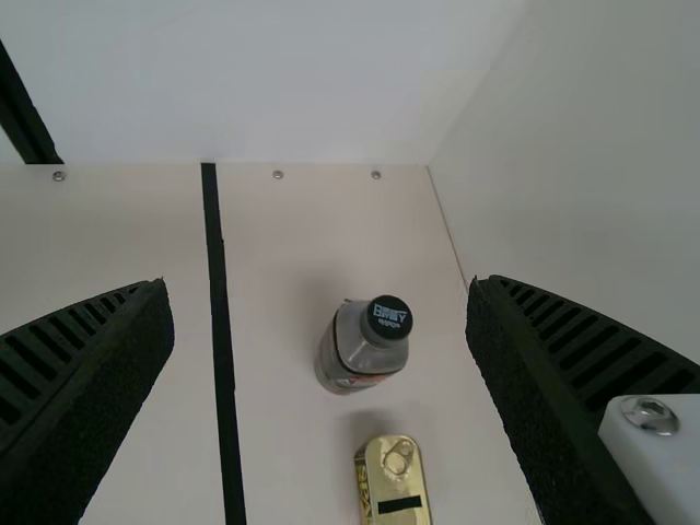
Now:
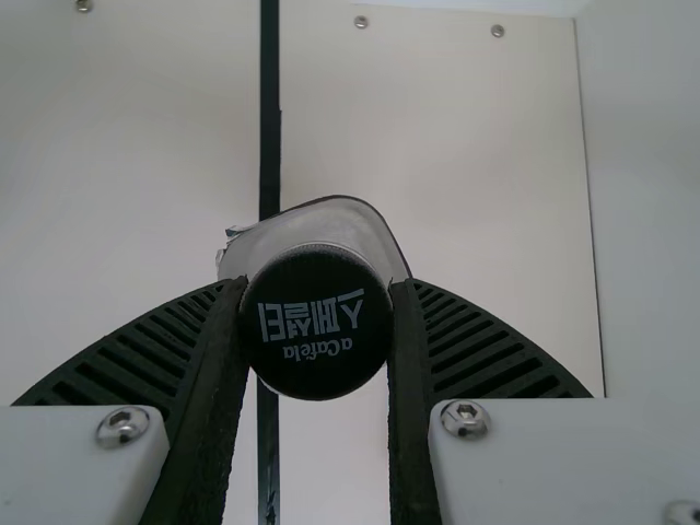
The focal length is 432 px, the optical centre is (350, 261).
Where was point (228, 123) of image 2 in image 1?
[180, 251]
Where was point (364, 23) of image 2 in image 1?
[280, 175]
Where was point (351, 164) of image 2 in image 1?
[282, 274]
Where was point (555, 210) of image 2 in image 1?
[440, 292]
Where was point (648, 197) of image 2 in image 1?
[496, 271]
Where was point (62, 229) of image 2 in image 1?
hidden
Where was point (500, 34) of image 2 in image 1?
[378, 177]
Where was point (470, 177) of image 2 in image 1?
[374, 275]
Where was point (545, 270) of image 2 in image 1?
[442, 338]
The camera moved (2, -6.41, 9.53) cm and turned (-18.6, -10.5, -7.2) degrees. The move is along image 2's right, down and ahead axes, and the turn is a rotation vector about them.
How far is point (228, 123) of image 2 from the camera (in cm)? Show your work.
Same point in image 1: (180, 251)
Lens distortion: small
Corrected for the turn = (180, 251) rotated by (18.6, 10.5, 7.2) degrees = (270, 92)
Parallax in x = 270 - 228 = 42 px
Pixels from centre = 270 - 350 = -80 px
Depth = (focal length * move right - pixels from centre * move ahead) / parallax = (432 * 2 - (-80) * 9.53) / 42 = (864 - (-762.4)) / 42 = 1626.4 / 42 = 38.7 cm
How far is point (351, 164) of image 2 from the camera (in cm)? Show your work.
Same point in image 1: (282, 274)
Lens distortion: small
Corrected for the turn = (282, 274) rotated by (18.6, 10.5, 7.2) degrees = (369, 127)
Parallax in y = 127 - 164 = -37 px
Pixels from centre = 127 - 261 = -134 px
Depth = (focal length * move down - pixels from centre * move ahead) / parallax = (432 * (-6.41) - (-134) * 9.53) / (-37) = (-2769.12 - (-1277.02)) / (-37) = -1492.1 / (-37) = 40.3 cm
